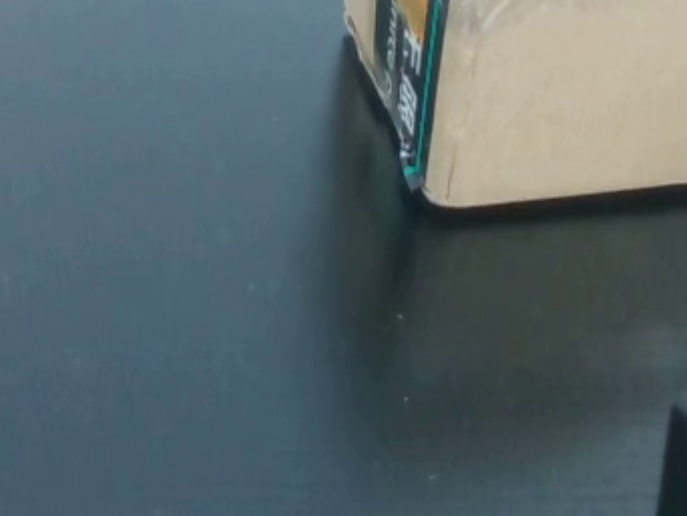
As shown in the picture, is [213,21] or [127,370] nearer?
[127,370]

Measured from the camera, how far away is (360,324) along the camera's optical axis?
31.4 cm

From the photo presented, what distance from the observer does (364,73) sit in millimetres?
403

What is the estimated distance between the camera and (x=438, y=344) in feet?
1.020

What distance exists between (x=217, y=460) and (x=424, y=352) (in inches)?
2.44

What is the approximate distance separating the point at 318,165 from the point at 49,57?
4.19 inches

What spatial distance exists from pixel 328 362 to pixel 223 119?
0.357 feet

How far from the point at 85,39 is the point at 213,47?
4.4 cm

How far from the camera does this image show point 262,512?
0.269 metres

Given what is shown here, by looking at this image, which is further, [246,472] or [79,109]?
[79,109]

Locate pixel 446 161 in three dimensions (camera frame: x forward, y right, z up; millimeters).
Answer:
(340, 29, 27)

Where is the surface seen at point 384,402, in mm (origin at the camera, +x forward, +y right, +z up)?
(295, 10, -35)

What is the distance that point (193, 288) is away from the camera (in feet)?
1.053

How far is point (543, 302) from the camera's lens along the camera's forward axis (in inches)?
12.82

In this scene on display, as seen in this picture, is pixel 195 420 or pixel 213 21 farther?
pixel 213 21

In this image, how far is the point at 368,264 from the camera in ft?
1.089

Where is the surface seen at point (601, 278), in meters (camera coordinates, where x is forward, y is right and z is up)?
(0.334, 0.070, -0.005)

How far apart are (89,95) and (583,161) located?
0.156m

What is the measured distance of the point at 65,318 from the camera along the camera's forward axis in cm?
31.0

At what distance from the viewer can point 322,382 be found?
29.9 cm
